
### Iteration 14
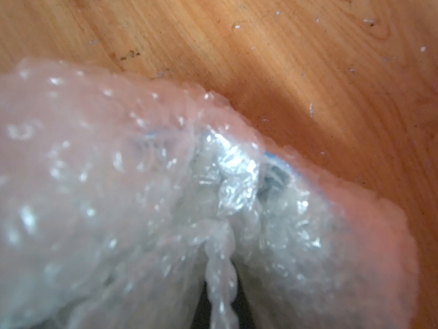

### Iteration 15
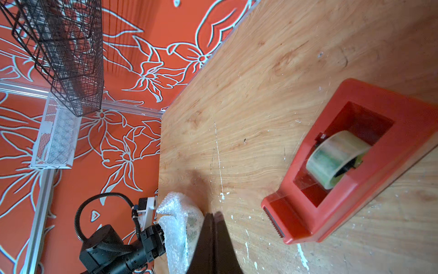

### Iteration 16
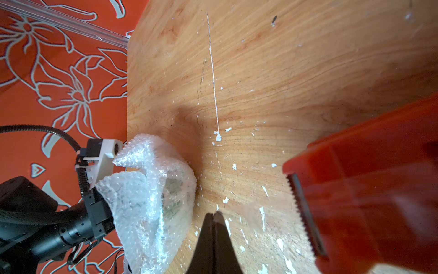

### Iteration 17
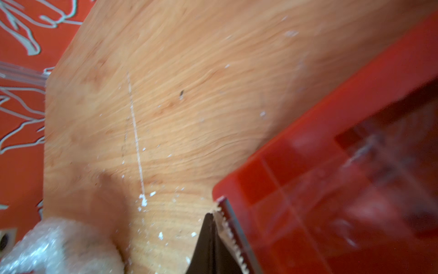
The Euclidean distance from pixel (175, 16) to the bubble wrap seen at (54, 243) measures 282 millimetres.
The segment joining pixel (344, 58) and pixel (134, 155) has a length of 233 millimetres.
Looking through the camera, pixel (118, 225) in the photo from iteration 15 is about 718 millimetres away.
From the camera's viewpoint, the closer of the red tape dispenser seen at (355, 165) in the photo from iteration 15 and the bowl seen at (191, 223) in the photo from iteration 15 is the red tape dispenser.
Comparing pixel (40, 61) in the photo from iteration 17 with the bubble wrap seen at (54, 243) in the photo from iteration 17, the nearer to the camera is the bubble wrap seen at (54, 243) in the photo from iteration 17.
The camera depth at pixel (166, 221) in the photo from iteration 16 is 181 millimetres.
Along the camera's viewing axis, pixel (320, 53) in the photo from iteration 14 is 121 millimetres out.
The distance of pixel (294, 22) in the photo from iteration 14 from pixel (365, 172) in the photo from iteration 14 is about 87 millimetres.
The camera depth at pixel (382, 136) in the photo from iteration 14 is 119 millimetres.
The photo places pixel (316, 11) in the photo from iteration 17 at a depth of 98 millimetres.
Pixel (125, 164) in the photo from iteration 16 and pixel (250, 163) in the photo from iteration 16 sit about 184 millimetres from each other.
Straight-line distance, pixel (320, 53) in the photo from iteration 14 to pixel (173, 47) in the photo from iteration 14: 83 millimetres.
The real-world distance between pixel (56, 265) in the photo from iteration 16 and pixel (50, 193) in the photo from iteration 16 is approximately 230 millimetres.
